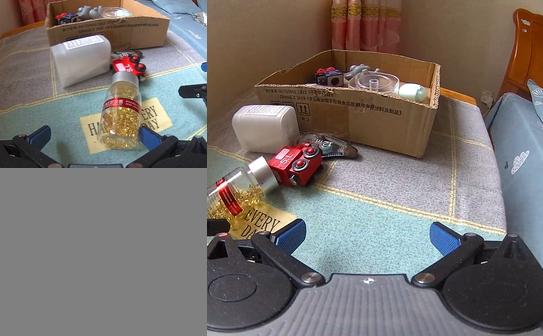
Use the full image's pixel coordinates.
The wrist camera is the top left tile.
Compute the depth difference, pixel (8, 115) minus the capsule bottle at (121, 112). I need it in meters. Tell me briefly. Relative to the camera, pixel (8, 115) is deeper than the capsule bottle at (121, 112) by 0.035 meters.
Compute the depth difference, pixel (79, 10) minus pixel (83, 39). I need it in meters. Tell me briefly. Relative to the camera, pixel (79, 10) is deeper than pixel (83, 39) by 0.145 meters.
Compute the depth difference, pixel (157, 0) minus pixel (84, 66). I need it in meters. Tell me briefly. Relative to the camera, pixel (157, 0) is deeper than pixel (84, 66) by 0.822 meters.
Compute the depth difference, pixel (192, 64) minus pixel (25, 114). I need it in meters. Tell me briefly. Relative to the camera, pixel (192, 64) is deeper than pixel (25, 114) by 0.101 meters.
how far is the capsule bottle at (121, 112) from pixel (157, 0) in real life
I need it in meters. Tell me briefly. The segment joining pixel (157, 0) and the capsule bottle at (121, 112) has a length of 1.284 meters.
